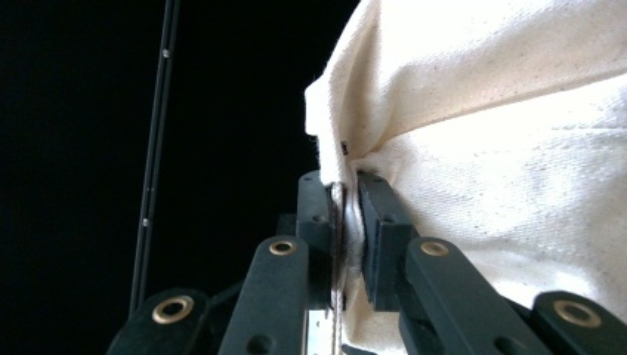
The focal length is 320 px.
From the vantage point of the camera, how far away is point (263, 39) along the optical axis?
1.116 meters

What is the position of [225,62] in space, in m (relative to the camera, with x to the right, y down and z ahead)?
(-0.293, -0.384, 1.077)

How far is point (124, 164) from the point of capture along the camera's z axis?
1.003 meters

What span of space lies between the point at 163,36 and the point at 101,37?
0.549 ft

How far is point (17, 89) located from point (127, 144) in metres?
0.298

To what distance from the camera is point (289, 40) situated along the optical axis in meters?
1.151

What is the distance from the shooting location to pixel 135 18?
3.111 feet

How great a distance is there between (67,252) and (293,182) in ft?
2.500

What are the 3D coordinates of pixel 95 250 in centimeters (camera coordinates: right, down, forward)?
(-69.0, 23.4, 101.3)

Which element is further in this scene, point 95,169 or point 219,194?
point 219,194

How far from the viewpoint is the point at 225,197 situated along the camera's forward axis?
1149mm

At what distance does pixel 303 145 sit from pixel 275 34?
0.407 m

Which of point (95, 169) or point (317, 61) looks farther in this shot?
point (317, 61)

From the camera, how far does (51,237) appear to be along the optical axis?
96.5 cm

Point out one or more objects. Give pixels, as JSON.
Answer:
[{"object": "cloth", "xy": [502, 148]}]

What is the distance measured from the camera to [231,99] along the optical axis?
3.621ft

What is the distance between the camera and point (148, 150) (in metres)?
1.015
